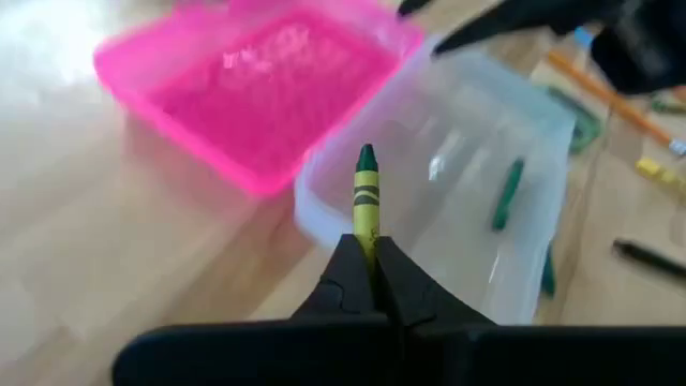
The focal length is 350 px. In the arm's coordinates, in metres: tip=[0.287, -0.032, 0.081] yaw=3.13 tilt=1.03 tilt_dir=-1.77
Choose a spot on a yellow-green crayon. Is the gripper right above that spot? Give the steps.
Yellow-green crayon: pixel (367, 198)
Spot straight below the gripper: (315, 333)
Error right in the image ≈ -0.005 m (measured parallel to the ground, though from here the point appears right of the landing spot)
Error up in the image ≈ 0.016 m
Image right, in the arm's axes = (cos(yaw), sin(yaw)) = (cos(3.13), sin(3.13)) = (-1.000, 0.012)
Image up, in the arm's axes = (-sin(yaw), cos(yaw)) = (-0.012, -1.000)
Move = error right · image right + error up · image up = -0.005 · (-1.000, 0.012) + 0.016 · (-0.012, -1.000) = (0.005, -0.016) m
Target = tip + move = (0.287, -0.032) + (0.005, -0.016) = (0.292, -0.048) m
Distance to move = √(0.005² + (-0.016)²) = 0.017 m
Lined up (within 0.02 m)? 0.017 < 0.02, so yes
